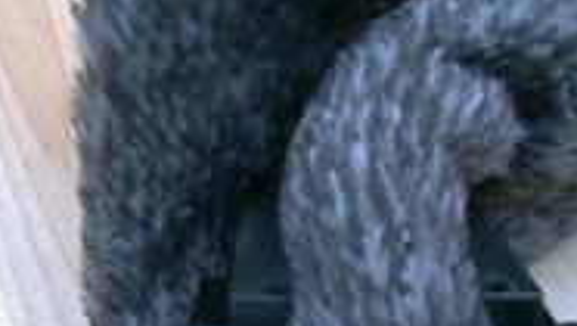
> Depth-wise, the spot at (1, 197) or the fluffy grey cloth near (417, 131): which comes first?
That would be the fluffy grey cloth near (417, 131).
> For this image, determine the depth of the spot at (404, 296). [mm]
It's about 68 mm away.
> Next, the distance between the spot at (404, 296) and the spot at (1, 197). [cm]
~10.0 cm
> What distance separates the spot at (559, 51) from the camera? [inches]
About 3.3 in.
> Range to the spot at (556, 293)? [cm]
About 12.0 cm.
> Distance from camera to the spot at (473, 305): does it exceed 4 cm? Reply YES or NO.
YES.
